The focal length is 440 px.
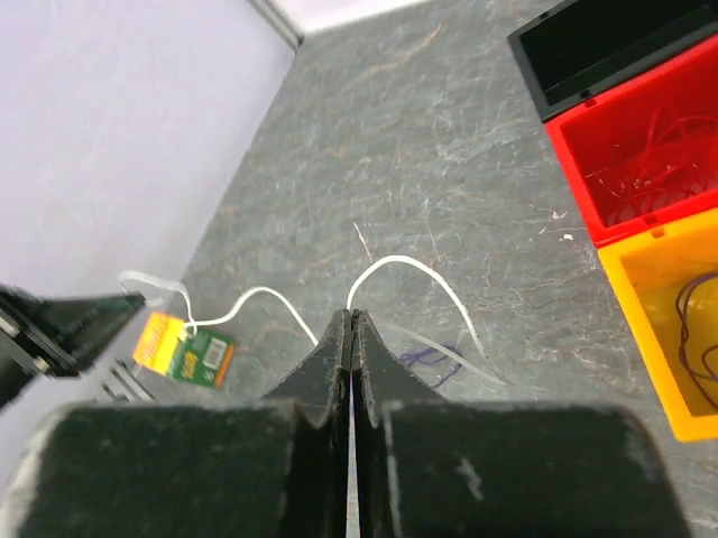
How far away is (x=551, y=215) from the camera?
39.4 cm

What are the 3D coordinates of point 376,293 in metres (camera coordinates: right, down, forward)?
(0.021, 0.026, 0.482)

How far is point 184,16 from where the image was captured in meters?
0.758

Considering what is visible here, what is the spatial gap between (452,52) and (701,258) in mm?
410

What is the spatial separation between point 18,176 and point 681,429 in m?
0.813

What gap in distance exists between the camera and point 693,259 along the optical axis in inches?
11.10

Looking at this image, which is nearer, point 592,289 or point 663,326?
point 663,326

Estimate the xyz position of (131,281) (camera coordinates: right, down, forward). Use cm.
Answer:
(-40.2, 2.2, 77.8)

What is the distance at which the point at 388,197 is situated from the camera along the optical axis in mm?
530

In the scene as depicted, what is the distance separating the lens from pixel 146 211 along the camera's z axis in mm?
774

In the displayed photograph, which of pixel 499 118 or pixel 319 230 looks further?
pixel 319 230

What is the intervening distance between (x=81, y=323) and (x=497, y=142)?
1.471 feet

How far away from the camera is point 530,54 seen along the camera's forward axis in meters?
0.409

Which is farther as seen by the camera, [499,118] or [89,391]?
[89,391]

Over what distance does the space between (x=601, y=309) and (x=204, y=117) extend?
74.6 centimetres

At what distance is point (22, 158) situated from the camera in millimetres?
638

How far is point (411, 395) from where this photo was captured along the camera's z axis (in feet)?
0.265

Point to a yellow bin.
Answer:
(655, 336)
